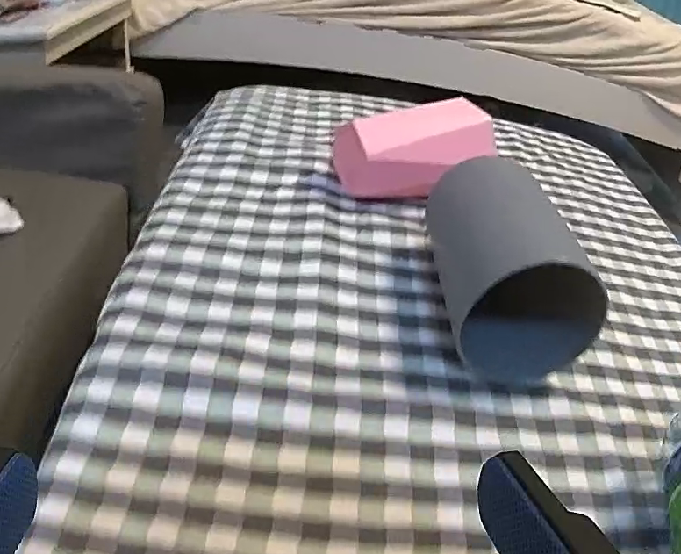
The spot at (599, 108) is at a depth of 54in.
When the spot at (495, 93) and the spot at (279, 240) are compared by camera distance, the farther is the spot at (495, 93).
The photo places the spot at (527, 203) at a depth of 9in.
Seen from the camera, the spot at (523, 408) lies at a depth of 9in.
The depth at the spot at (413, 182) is 13in.
